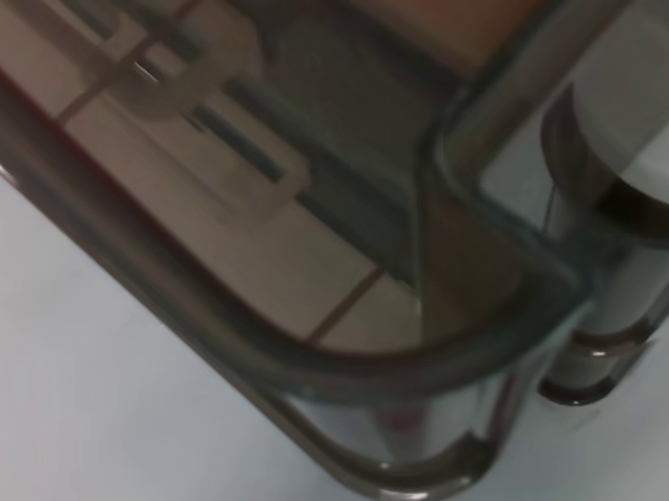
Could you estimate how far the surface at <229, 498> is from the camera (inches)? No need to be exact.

It's 13 inches away.

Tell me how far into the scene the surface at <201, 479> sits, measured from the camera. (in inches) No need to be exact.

I'd say 13 inches.

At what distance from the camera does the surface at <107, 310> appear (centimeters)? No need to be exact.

About 35 centimeters.

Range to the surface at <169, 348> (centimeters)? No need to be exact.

Maybe 34 centimeters.

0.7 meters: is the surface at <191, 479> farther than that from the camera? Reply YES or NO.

NO

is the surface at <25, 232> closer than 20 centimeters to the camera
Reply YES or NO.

NO

